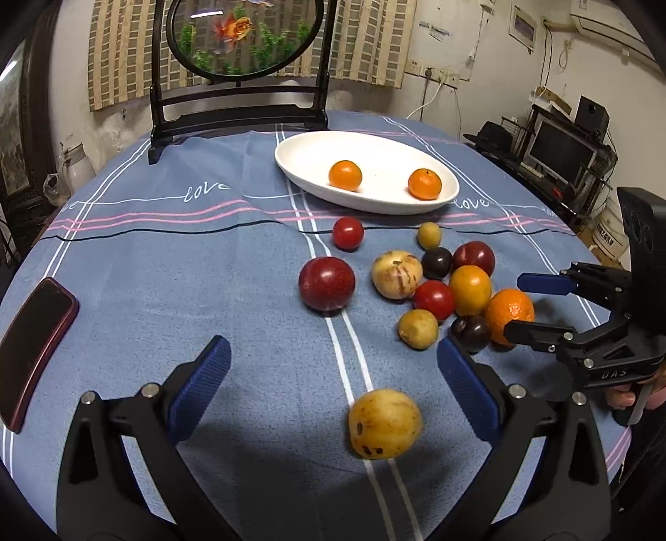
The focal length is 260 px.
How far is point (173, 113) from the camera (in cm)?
83.5
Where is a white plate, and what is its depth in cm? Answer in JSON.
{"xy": [306, 156], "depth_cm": 35.5}
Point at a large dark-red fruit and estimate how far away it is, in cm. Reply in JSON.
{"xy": [327, 282], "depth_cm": 16.0}
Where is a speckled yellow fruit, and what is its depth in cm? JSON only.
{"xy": [385, 419], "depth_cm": 9.9}
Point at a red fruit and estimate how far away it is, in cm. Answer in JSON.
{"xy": [433, 295], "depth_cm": 17.1}
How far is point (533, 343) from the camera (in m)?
0.12
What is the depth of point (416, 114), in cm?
109.5
